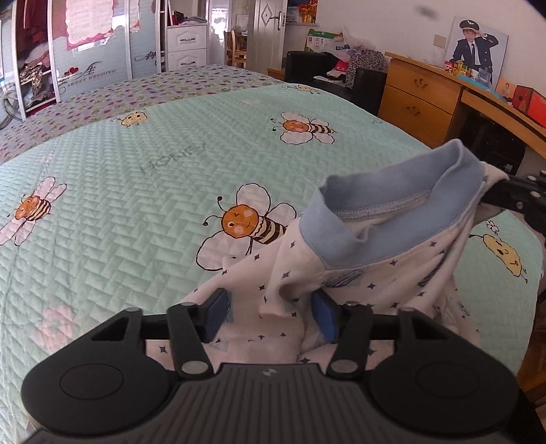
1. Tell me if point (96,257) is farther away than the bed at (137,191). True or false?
false
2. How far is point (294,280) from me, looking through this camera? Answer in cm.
12.8 cm
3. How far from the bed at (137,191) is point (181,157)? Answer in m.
0.111 m
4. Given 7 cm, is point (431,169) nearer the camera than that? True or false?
false
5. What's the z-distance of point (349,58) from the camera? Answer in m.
1.480 m
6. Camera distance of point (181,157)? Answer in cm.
40.6 cm
